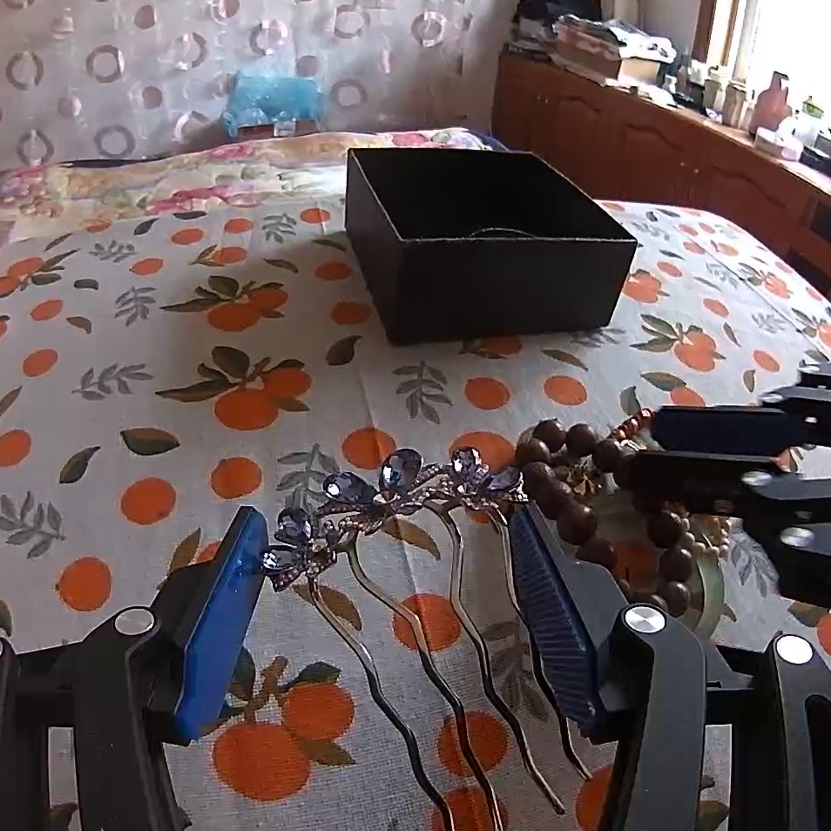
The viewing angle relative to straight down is 44 degrees.
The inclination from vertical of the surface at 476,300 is 0 degrees.
